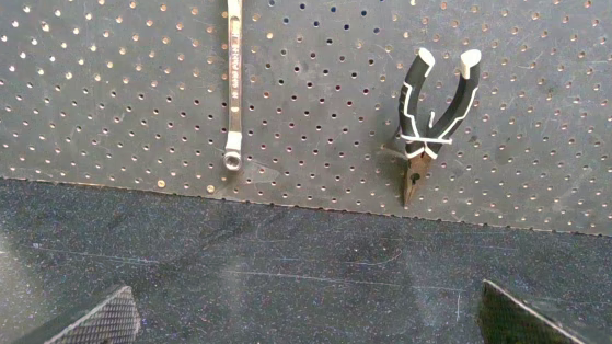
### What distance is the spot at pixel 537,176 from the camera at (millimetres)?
362 mm.

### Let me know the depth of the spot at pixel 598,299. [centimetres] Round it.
31 cm.

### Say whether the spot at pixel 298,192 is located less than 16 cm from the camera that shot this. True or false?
False.

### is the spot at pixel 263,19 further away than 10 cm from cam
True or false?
True.

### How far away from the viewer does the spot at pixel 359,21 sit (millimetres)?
299 mm.

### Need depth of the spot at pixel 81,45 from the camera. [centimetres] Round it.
31 cm.

